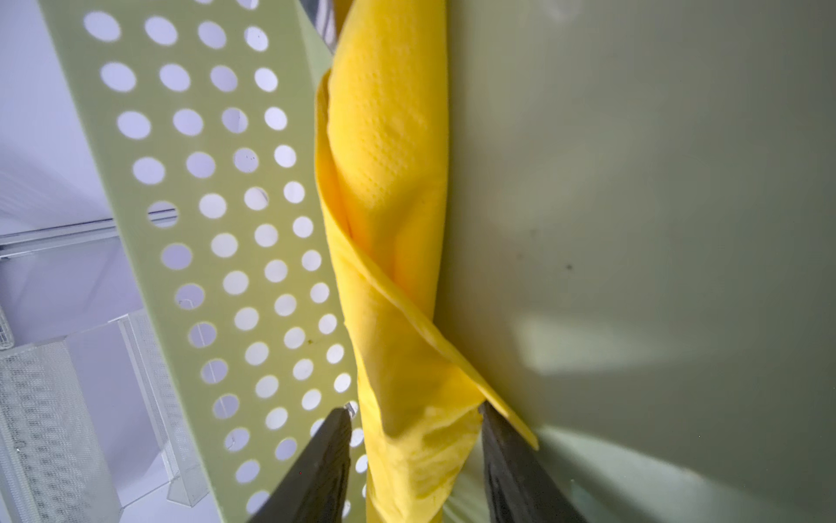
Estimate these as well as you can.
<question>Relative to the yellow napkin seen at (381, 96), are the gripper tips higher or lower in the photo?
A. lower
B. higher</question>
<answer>A</answer>
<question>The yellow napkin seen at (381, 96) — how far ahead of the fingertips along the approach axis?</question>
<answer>0.3in</answer>
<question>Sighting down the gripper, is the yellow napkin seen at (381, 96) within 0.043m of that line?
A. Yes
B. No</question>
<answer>B</answer>
